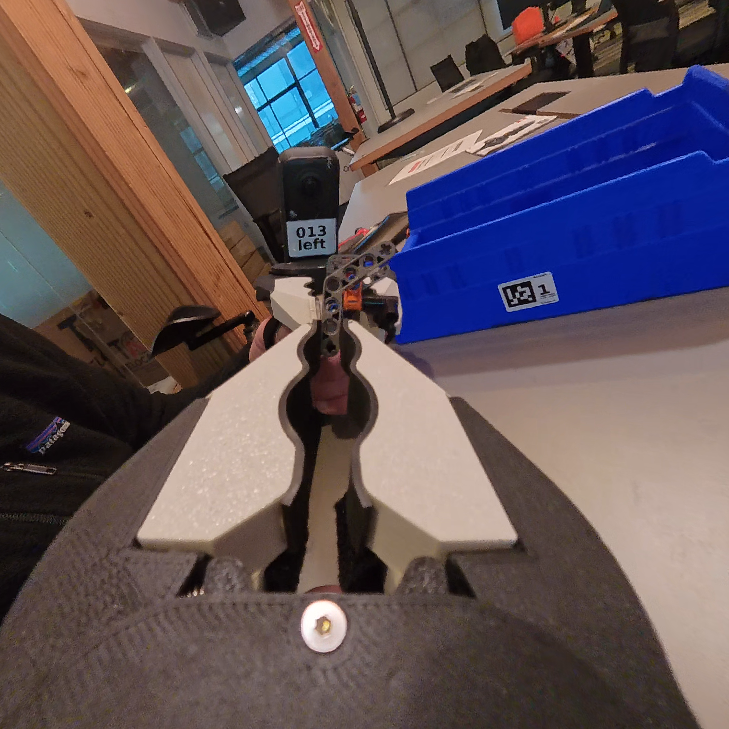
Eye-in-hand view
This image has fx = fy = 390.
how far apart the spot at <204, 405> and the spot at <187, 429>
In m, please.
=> 0.008
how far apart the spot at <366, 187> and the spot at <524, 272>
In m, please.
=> 1.310
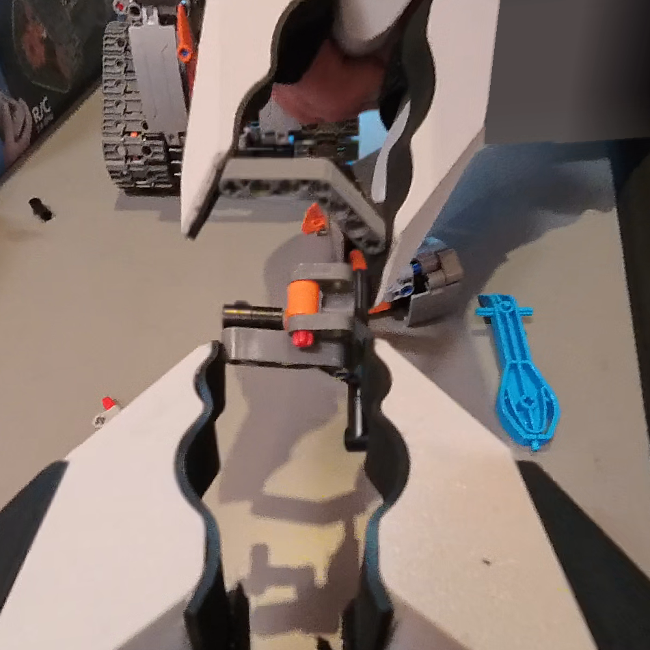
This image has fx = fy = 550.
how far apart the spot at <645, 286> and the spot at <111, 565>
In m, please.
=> 0.309
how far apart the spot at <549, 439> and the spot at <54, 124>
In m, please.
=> 0.412
